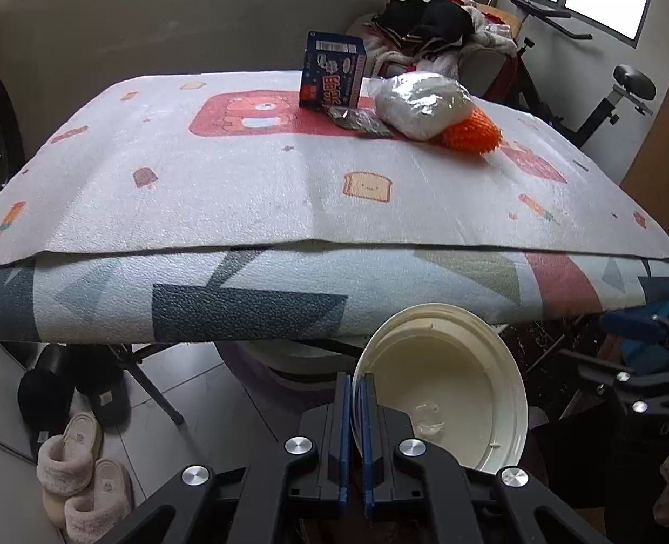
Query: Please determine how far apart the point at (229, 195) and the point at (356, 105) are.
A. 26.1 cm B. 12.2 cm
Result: A.
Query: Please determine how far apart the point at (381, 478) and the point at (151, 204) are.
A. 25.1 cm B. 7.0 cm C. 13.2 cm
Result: A.
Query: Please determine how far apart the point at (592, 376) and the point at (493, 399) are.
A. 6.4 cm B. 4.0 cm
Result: A.
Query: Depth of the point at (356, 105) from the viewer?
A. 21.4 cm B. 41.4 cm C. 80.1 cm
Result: B.
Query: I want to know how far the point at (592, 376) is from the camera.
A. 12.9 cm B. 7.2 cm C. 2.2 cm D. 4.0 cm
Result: A.
